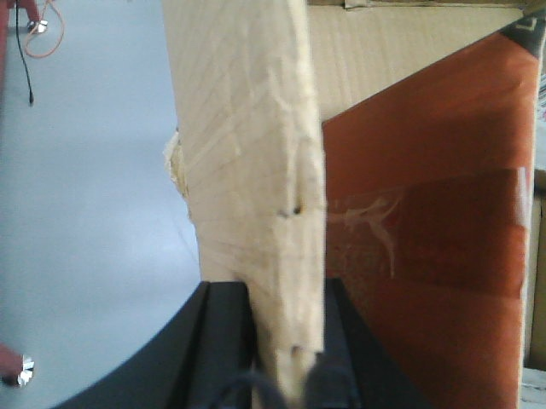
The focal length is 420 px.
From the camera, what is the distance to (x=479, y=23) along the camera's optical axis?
1.113ft

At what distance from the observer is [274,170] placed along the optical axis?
9.7cm

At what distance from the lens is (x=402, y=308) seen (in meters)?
0.18

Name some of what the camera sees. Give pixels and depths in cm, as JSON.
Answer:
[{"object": "red-brown panel", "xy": [426, 256], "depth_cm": 16.6}]

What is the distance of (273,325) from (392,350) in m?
0.12

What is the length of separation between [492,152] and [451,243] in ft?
0.12

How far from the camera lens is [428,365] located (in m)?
0.16

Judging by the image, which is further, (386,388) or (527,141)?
(527,141)

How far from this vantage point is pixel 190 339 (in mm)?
82

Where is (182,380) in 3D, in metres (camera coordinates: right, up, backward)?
(-0.014, -0.033, -0.072)

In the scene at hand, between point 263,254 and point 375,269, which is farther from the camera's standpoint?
point 375,269

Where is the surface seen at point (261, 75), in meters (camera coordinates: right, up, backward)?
(0.000, 0.026, -0.100)

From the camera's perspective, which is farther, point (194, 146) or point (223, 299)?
point (194, 146)

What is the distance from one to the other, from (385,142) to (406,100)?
2.4cm

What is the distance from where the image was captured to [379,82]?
12.18 inches

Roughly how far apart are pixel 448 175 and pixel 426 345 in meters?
0.07

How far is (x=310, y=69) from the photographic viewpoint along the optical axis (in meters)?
0.09

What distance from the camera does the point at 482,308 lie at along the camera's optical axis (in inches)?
5.29
